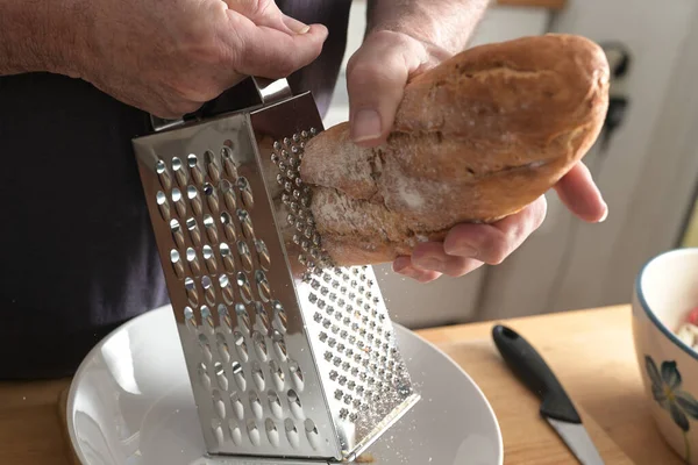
the metal box grater, width
(in cm) Roughly is fine. Answer: Around 10 cm
The black knife handle at pixel (534, 374) less wide than 5.1 cm? Write 1 for yes and 0 for no. Answer: 1
Give me the range from the camera to the grater handle at pixel (233, 100). (in cm) Roughly is fine. Answer: Around 52 cm
What's the spatial distance between the black knife handle at pixel (534, 374) and the metal box grater at pixel (265, 287), in cm? Roughly is fine. Answer: Around 25 cm
